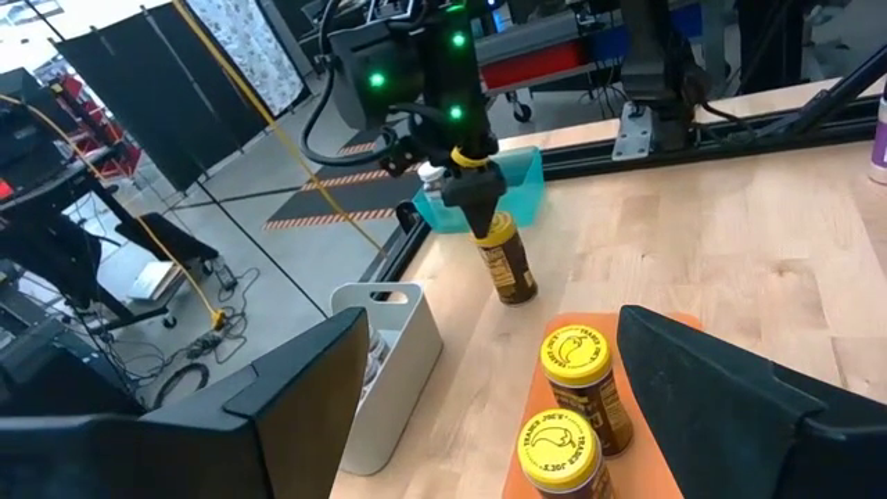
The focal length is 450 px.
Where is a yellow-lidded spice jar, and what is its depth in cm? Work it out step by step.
Pixel: (559, 444)
Endpoints: (523, 470), (600, 448)
Size in the image = √((600 − 523)² + (470 − 448)²) = 80 px
Real size ≈ 4.8 cm
Depth = focal length × real size / size in the image = 450 × 4.8 / 80 = 27.0 cm
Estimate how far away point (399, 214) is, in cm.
79.3
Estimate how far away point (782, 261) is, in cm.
44.3
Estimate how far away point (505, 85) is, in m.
2.388
